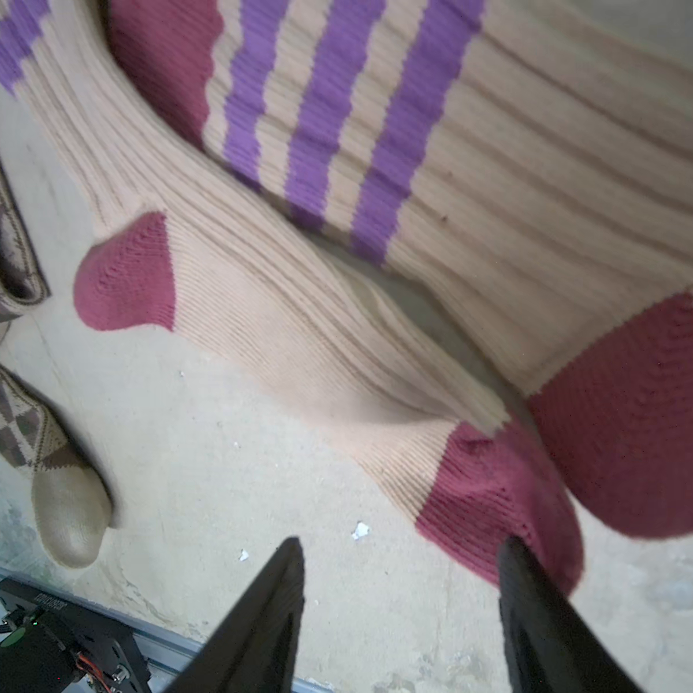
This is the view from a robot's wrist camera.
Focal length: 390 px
The three-part move needed to put the fingertips on the sock near (578, 183) is 4.0cm right, 7.9cm up and 3.3cm forward.
